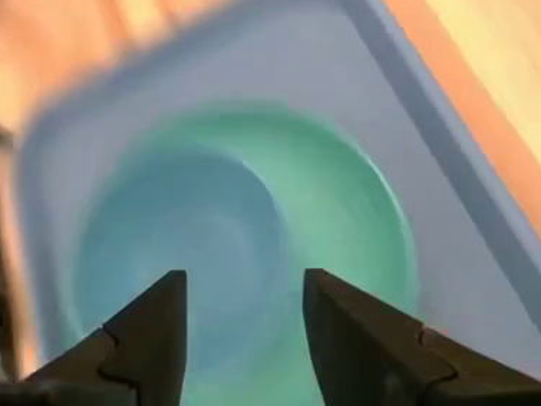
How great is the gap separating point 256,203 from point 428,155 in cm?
12.7

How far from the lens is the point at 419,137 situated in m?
0.35

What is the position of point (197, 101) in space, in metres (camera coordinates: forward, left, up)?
(0.407, 0.066, 0.091)

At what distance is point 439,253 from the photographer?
1.049ft

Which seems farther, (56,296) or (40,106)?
(40,106)

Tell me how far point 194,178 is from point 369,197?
5.57 inches

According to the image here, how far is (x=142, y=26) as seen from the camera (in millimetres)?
453

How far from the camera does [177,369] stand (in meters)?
0.09

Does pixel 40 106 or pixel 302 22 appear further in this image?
pixel 40 106

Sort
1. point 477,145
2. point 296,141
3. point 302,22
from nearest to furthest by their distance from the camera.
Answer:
point 477,145
point 296,141
point 302,22

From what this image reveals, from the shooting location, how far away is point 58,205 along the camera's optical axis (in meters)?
0.41

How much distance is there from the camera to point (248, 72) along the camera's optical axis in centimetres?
40.2

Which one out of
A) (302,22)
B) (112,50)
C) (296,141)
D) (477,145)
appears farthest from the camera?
(112,50)

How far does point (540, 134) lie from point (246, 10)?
0.831 feet

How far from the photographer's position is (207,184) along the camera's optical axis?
0.38m

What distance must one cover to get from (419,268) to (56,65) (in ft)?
1.34

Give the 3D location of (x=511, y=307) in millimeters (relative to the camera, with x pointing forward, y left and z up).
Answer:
(301, -144, -63)

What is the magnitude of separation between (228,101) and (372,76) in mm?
117

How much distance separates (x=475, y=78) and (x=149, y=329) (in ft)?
1.12

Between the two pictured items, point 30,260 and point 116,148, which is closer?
point 30,260

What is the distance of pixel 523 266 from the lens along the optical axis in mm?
293

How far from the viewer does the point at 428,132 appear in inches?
13.56

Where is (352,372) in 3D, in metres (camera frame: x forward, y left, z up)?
(0.080, -0.014, -0.029)
